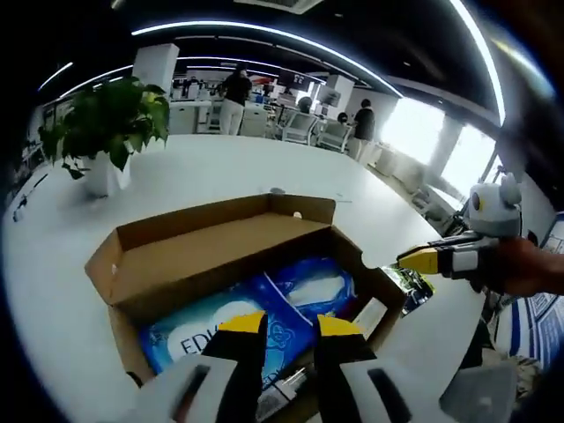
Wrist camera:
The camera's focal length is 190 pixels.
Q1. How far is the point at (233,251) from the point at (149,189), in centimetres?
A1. Close to 35.0 centimetres.

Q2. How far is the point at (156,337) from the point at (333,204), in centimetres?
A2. Close to 28.8 centimetres.

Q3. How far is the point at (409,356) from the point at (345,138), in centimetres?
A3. Close to 319.5 centimetres.

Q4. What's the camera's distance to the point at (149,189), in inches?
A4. Maybe 13.9 inches.

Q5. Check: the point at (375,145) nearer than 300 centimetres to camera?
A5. no

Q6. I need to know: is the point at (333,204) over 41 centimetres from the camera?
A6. no

